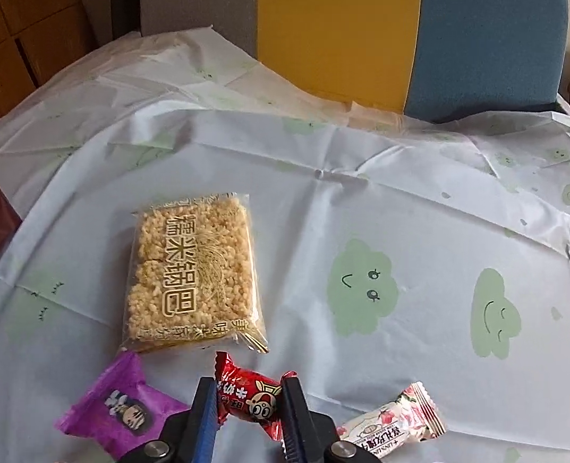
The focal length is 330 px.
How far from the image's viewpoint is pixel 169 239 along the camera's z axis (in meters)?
0.19

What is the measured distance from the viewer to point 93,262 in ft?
0.66

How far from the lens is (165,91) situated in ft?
1.35

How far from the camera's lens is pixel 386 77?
0.69 m

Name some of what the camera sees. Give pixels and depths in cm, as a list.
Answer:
- purple packet (120, 410): 11.4 cm
- small red candy (251, 399): 10.4 cm
- clouded tablecloth (442, 226): 22.8 cm
- flowered white candy (391, 426): 13.0 cm
- rice cracker pack (195, 274): 17.4 cm

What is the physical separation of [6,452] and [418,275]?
290mm

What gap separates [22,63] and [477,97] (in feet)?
4.59

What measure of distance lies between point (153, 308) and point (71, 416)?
0.07 metres

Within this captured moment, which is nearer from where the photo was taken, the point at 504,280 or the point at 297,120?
the point at 504,280

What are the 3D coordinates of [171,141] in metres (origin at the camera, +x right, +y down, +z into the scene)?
(-0.103, -0.088, 0.288)

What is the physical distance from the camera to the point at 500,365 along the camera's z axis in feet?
0.53

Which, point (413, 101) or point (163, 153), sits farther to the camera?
point (413, 101)

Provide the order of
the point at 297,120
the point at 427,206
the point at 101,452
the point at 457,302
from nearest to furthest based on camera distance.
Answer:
the point at 101,452 < the point at 457,302 < the point at 427,206 < the point at 297,120

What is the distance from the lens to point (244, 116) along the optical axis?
0.32 metres

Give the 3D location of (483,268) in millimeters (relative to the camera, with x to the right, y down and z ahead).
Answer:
(145, 19, 207)

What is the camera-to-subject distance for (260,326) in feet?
0.52

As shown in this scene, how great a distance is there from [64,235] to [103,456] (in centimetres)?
17.2

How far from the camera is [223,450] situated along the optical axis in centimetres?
13.0
